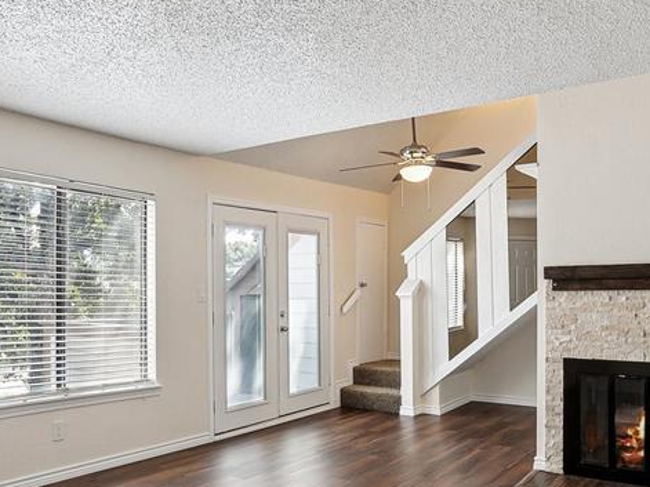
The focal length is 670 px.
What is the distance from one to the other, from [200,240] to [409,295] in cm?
226

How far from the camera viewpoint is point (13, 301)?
4.14m

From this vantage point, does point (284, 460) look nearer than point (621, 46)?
No

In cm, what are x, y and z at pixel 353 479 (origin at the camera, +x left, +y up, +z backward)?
(-19, -162, -445)

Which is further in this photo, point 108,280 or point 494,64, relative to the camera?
point 108,280

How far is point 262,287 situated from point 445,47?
3505 mm

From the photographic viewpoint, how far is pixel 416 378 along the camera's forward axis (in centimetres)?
686

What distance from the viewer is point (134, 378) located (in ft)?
16.3

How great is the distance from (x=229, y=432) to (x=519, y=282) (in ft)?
12.3

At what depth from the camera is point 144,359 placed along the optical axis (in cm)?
505

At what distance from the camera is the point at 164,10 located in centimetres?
276

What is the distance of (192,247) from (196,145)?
870mm

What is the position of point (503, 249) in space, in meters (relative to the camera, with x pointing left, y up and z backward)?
(-1.49, -0.07, -5.78)

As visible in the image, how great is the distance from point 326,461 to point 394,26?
324cm

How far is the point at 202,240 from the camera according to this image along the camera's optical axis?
5.61 metres

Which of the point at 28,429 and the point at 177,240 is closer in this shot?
the point at 28,429

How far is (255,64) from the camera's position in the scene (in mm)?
3419

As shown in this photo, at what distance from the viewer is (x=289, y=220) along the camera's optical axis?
263 inches

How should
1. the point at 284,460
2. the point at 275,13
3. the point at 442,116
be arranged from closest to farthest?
1. the point at 275,13
2. the point at 284,460
3. the point at 442,116

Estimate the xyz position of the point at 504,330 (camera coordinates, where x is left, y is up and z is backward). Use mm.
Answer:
(-1543, -774, -5869)

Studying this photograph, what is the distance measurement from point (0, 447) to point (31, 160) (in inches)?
73.3

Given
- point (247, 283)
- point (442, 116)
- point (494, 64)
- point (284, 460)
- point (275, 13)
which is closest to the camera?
point (275, 13)

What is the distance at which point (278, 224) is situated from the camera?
653 centimetres
